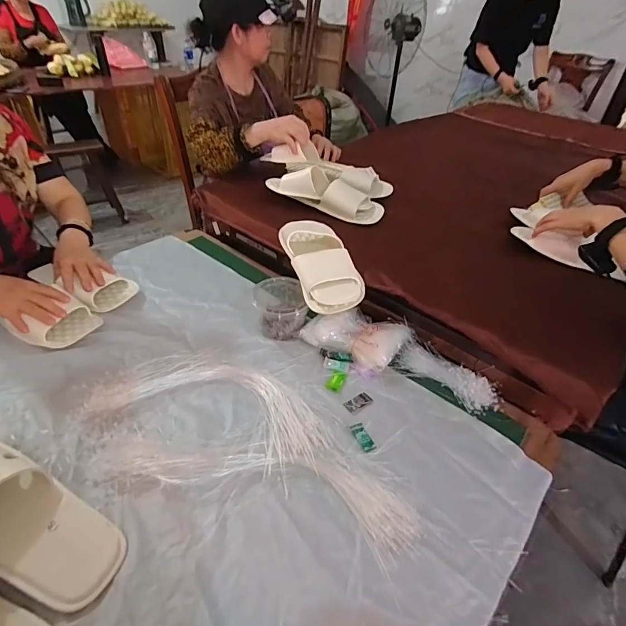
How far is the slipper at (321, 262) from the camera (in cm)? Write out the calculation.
Opposite edges: (302, 220), (342, 312)
True size across the line of sight ~ 19.2 cm
Size in pixels = sqrt((342 - 302)**2 + (312 - 220)**2) = 100 px
Focal length ~ 400 px
Depth = focal length * true size / size in pixels = 400 * 19.2 / 100 = 76.8 cm
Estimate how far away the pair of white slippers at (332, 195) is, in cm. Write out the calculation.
Opposite edges: (270, 178), (376, 223)
True size across the line of sight ~ 28.5 cm
Size in pixels = sqrt((376 - 270)**2 + (223 - 178)**2) = 115 px
Depth = focal length * true size / size in pixels = 400 * 28.5 / 115 = 99.1 cm
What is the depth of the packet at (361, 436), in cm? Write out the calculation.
Opposite edges: (354, 424), (372, 451)
True size across the line of sight ~ 4.9 cm
Size in pixels = sqrt((372 - 354)**2 + (451 - 424)**2) = 32 px
Depth = focal length * true size / size in pixels = 400 * 4.9 / 32 = 61.3 cm
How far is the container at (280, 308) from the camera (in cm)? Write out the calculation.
Opposite edges: (280, 276), (280, 340)
True size across the line of sight ~ 12.4 cm
Size in pixels = 340 - 276 = 64 px
Depth = focal length * true size / size in pixels = 400 * 12.4 / 64 = 77.5 cm
